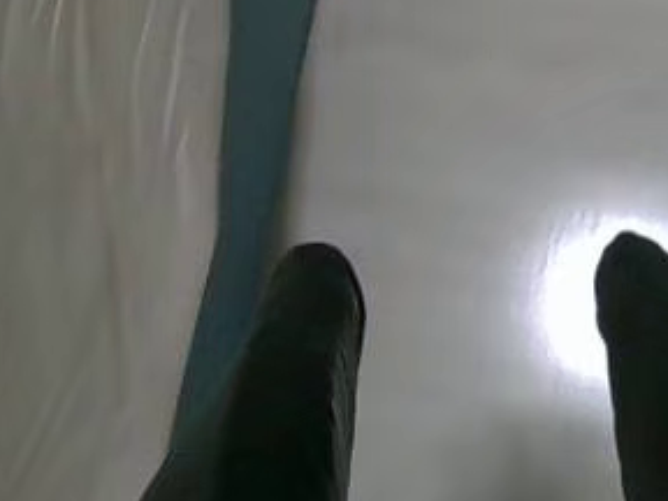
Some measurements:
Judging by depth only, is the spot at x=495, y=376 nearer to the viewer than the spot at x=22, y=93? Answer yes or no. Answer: No.
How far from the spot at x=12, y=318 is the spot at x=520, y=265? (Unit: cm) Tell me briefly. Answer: Approximately 44.2 centimetres.
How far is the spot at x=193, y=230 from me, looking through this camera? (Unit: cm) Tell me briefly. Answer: Roughly 46.3 centimetres from the viewpoint.
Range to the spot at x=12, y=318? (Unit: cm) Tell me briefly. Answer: Approximately 35.5 centimetres.
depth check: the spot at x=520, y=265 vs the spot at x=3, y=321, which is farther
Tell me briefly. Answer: The spot at x=520, y=265, it's more distant.
